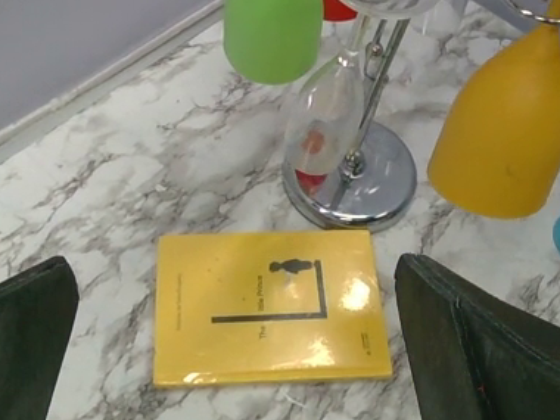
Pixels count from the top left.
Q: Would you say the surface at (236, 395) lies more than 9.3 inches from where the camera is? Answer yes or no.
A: Yes
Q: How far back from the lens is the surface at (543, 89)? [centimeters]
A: About 34.0 centimeters
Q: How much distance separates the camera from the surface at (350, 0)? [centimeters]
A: About 29.9 centimeters
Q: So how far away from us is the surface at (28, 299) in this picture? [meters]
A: About 0.118 meters
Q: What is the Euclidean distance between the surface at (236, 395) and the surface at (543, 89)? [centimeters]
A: About 35.8 centimeters
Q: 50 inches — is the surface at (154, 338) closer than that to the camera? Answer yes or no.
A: Yes
